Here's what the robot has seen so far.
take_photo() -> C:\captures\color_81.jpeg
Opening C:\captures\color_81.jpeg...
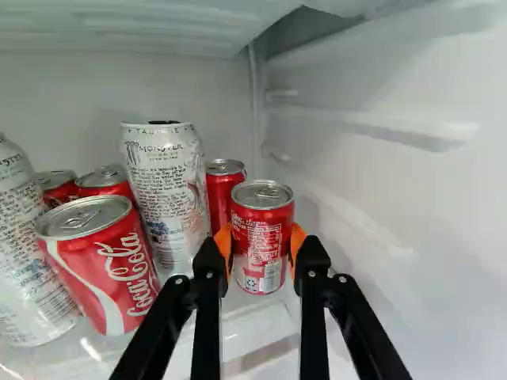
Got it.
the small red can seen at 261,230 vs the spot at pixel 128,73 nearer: the small red can seen at 261,230
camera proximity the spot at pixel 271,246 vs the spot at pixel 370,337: the spot at pixel 370,337
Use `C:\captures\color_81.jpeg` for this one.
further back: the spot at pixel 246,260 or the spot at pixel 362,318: the spot at pixel 246,260
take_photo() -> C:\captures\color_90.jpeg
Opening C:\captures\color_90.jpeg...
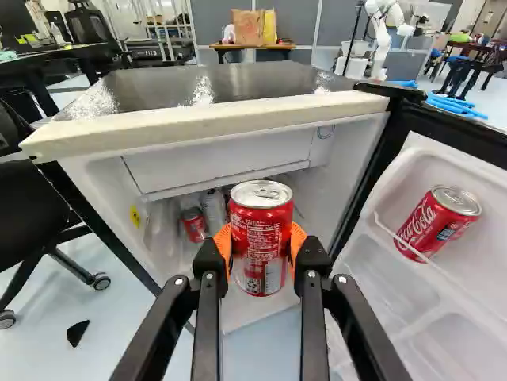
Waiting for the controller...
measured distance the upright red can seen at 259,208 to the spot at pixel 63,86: 5736 mm
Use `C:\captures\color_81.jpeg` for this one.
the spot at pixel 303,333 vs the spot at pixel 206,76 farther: the spot at pixel 206,76
